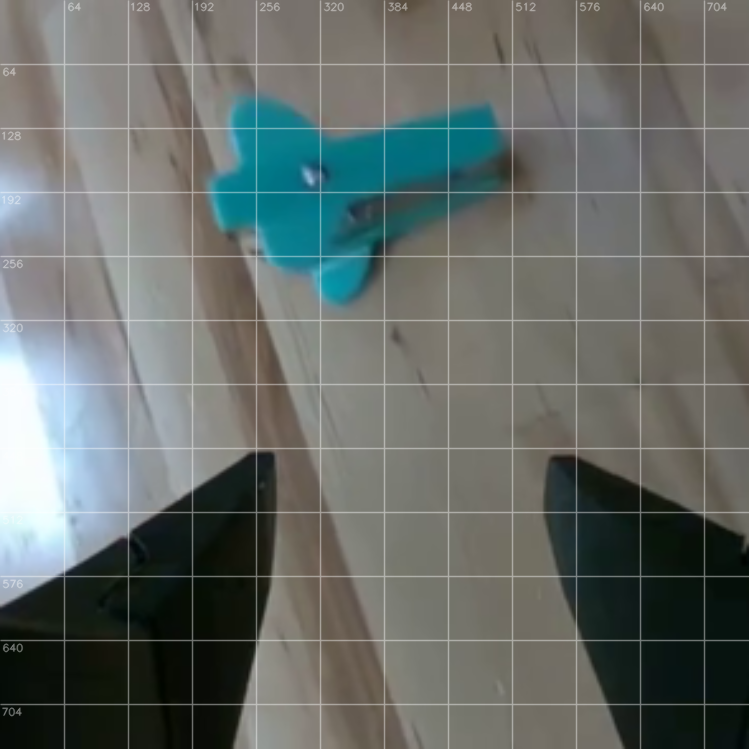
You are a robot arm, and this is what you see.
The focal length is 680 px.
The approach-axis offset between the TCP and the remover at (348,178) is 3.2 centimeters.
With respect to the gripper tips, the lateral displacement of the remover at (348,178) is 1.1 centimeters to the left.
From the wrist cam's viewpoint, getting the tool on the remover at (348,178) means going up.
